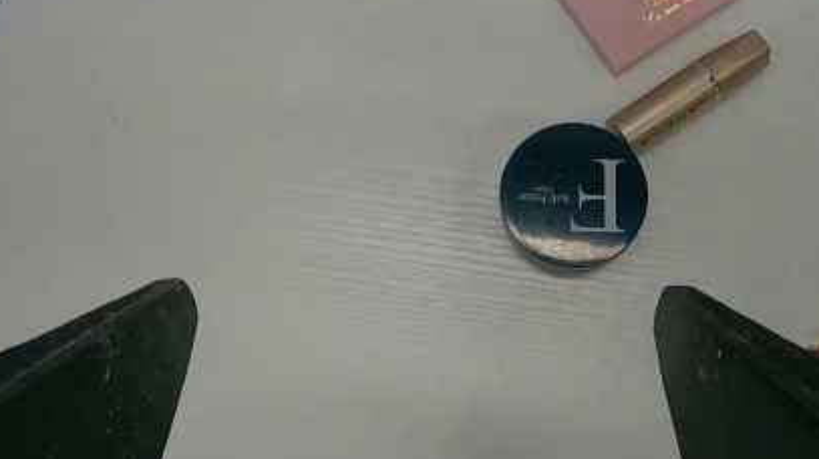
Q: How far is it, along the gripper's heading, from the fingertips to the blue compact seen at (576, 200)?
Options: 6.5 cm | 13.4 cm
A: 13.4 cm
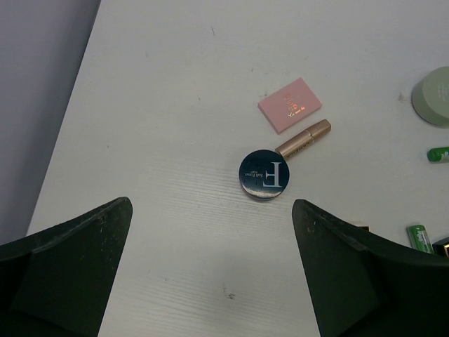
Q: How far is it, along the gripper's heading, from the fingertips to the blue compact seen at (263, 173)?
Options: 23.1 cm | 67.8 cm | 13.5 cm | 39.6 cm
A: 13.5 cm
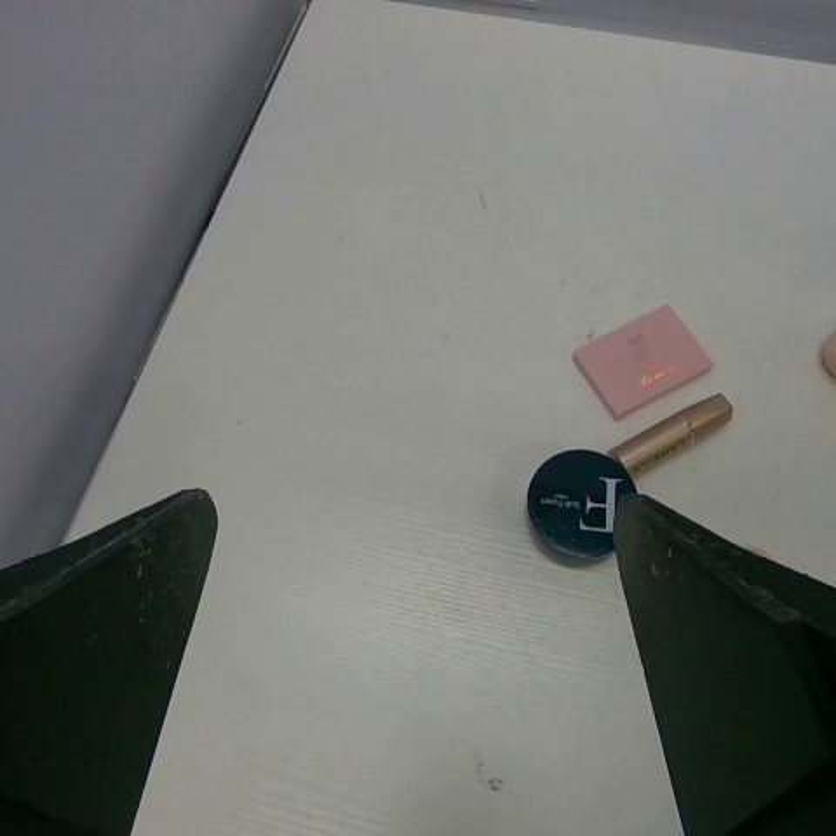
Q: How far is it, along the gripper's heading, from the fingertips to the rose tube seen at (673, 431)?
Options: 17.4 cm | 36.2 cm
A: 17.4 cm
